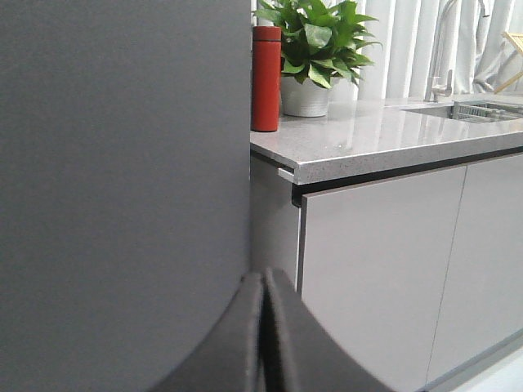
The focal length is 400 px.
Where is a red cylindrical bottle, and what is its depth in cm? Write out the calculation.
Position in the image: (264, 104)
Endpoints: (265, 131), (267, 26)
Span in the image = sqrt((267 - 265)**2 + (131 - 26)**2) = 105 px
Real span ~ 23.5 cm
Depth = focal length * real span / span in the image = 400 * 23.5 / 105 = 89.5 cm
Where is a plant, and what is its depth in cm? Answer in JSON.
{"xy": [322, 37], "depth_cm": 100.5}
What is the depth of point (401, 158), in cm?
85.4
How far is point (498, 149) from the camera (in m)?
1.064
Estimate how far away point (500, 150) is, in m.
1.119
